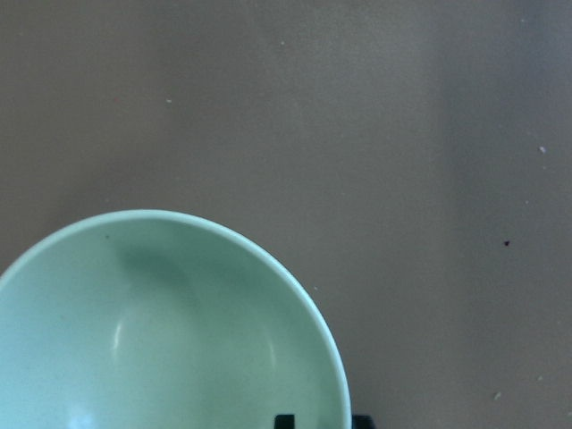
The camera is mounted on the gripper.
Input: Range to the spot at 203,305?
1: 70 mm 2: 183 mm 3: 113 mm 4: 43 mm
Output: 2: 183 mm
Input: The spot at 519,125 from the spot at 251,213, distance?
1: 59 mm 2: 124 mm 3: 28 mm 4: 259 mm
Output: 2: 124 mm
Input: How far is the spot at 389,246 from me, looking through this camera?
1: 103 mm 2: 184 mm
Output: 2: 184 mm
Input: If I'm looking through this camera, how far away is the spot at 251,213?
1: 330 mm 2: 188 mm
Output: 2: 188 mm
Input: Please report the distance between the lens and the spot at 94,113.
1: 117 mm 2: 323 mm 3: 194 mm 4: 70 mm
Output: 3: 194 mm
